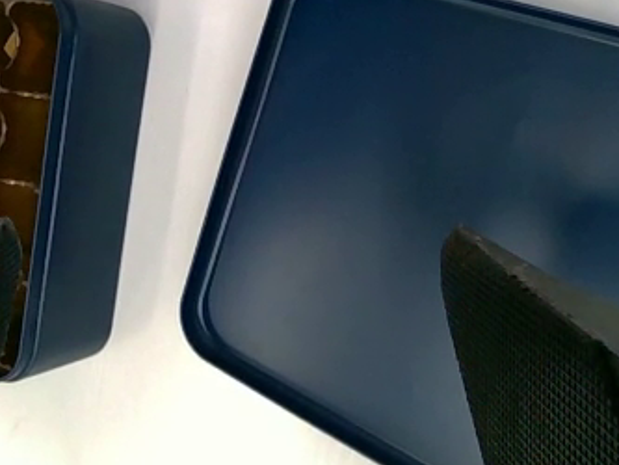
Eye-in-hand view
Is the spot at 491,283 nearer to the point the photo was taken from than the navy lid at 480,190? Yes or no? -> yes
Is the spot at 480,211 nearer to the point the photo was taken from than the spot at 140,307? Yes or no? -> yes
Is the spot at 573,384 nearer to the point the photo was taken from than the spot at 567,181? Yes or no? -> yes
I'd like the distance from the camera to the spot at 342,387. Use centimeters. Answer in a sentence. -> The spot at 342,387 sits about 31.8 cm away.
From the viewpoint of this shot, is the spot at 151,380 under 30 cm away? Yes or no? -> no
